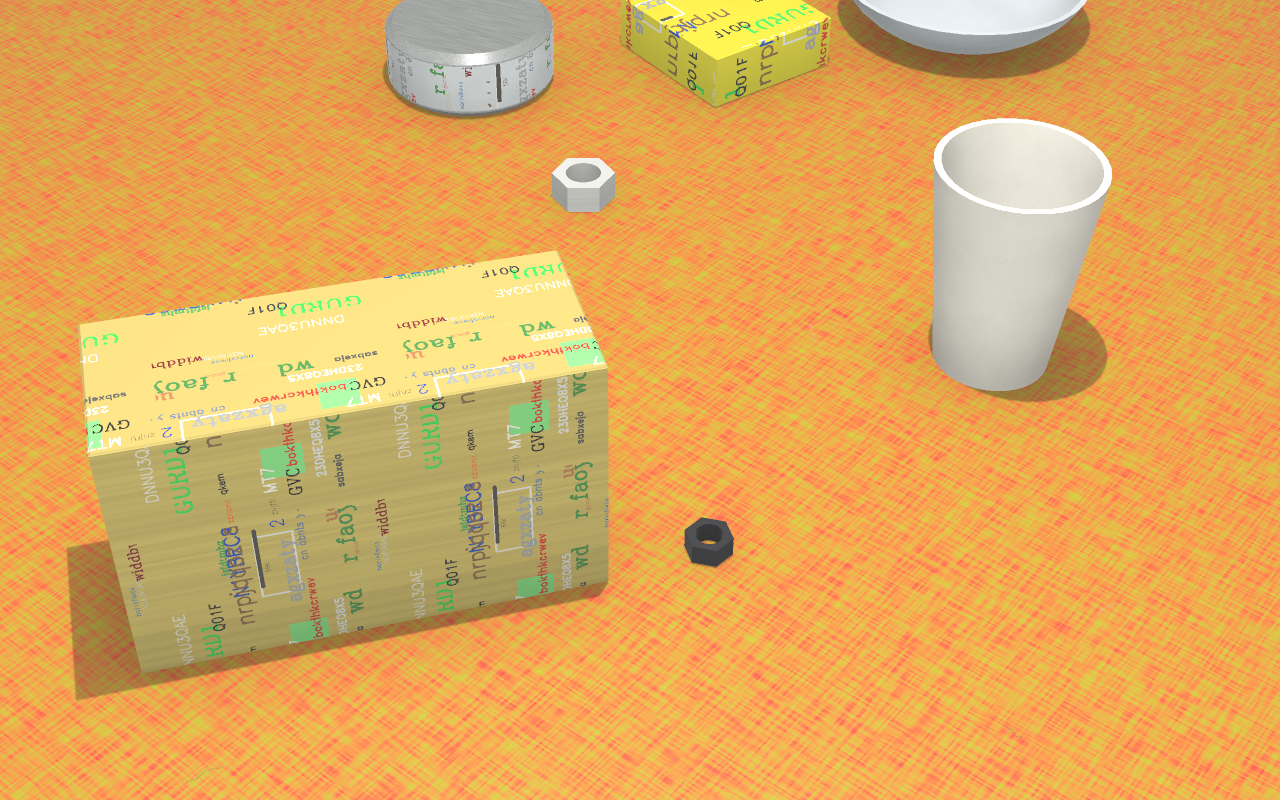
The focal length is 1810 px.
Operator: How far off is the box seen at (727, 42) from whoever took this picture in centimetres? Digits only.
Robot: 90.9
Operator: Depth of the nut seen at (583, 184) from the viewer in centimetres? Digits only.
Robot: 83.5
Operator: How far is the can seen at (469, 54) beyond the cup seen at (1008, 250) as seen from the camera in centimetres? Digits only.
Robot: 19.4
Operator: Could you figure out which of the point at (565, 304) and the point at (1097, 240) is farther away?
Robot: point at (1097, 240)
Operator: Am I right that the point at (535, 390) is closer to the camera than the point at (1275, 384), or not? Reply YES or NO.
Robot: YES
